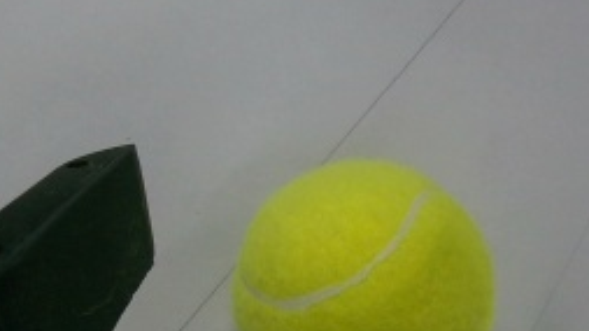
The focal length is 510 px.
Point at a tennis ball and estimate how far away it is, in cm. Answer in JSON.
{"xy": [364, 276], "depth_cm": 10.4}
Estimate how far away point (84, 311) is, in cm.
7.3
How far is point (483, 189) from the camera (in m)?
0.18
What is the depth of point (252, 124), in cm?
18.0
